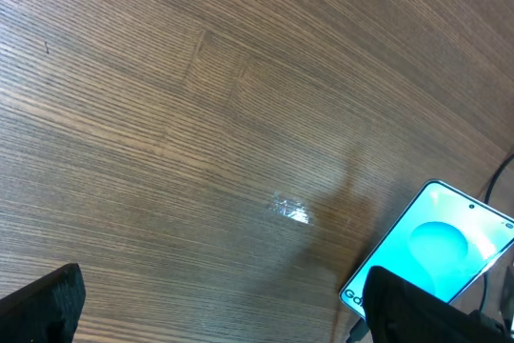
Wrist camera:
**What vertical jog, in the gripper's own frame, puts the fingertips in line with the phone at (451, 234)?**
Shift 66 mm down.

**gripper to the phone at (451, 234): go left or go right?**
From what I can see, right.

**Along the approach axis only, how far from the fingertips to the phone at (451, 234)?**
Close to 108 mm.

